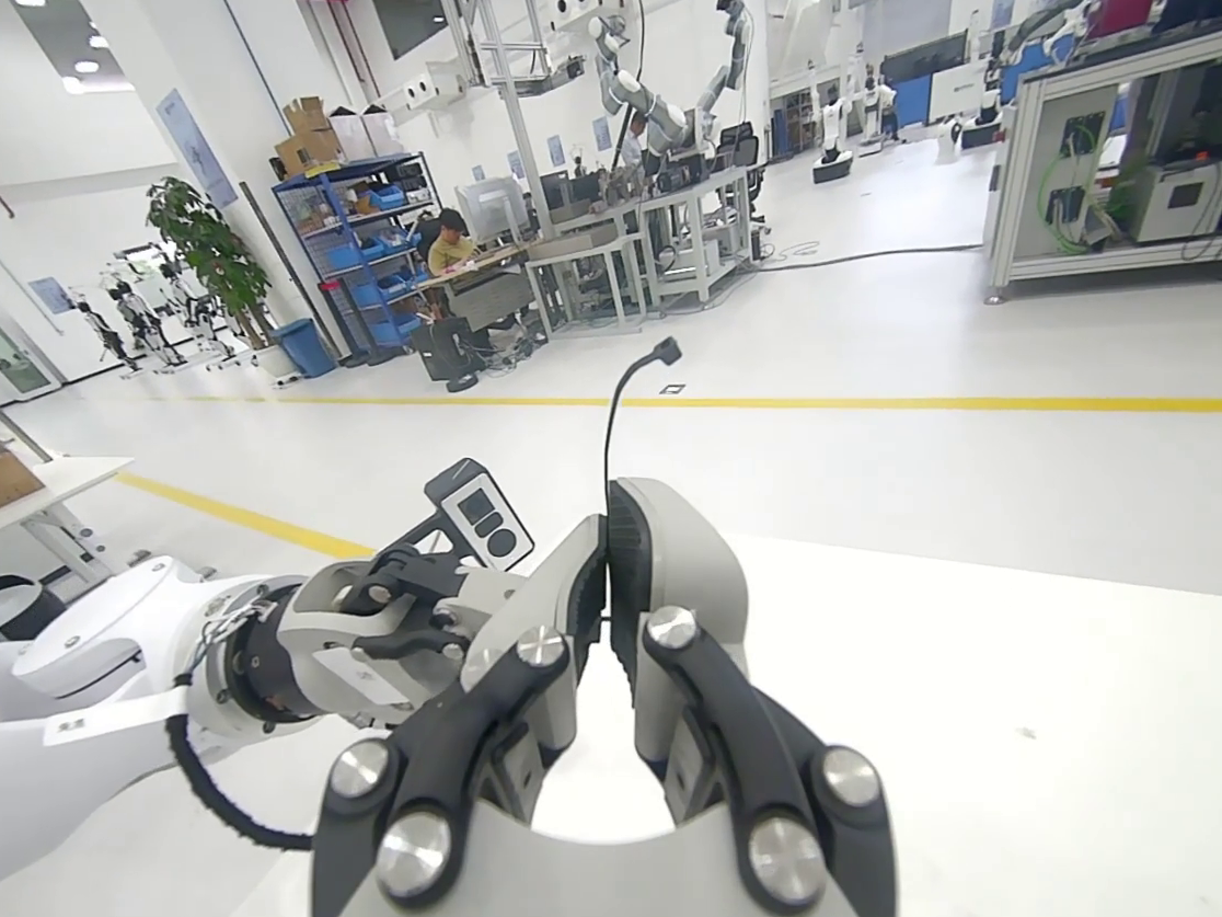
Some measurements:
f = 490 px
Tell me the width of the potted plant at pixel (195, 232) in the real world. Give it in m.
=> 0.54
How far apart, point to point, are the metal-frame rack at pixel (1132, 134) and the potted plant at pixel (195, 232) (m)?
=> 6.49
